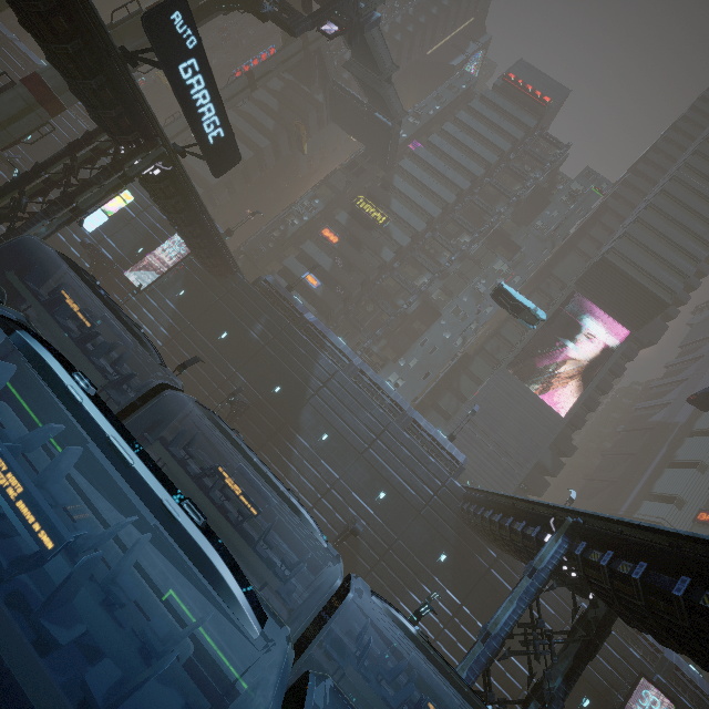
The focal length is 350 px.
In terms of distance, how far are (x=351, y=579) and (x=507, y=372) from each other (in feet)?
116

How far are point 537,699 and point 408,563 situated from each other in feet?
42.5

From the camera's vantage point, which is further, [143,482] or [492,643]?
[492,643]

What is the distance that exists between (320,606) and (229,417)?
19317 millimetres

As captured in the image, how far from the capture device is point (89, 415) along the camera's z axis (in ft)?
17.4

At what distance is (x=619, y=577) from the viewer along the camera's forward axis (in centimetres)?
1095

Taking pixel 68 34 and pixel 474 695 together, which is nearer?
pixel 474 695

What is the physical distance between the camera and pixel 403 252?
149 feet

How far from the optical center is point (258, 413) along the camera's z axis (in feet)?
92.4

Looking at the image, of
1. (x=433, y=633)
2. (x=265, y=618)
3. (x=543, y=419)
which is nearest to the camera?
(x=265, y=618)

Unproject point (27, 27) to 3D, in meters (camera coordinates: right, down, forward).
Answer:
(-12.83, -12.83, 13.90)

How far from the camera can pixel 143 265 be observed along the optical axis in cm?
3192

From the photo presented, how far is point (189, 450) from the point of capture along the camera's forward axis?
1248 centimetres

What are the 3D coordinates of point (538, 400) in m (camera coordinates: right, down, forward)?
(20.94, 5.22, 40.25)

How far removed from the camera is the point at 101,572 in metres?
9.73

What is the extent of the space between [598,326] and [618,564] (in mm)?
60673

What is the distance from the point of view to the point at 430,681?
1105cm

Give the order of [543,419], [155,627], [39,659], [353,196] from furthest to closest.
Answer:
[353,196], [543,419], [155,627], [39,659]

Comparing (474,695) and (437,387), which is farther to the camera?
(437,387)

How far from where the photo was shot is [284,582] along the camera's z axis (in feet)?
33.1

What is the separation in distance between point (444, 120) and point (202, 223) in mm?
46186

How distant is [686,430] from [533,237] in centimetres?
3795

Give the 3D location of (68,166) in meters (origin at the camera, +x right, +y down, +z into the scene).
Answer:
(-14.79, -9.70, 18.31)
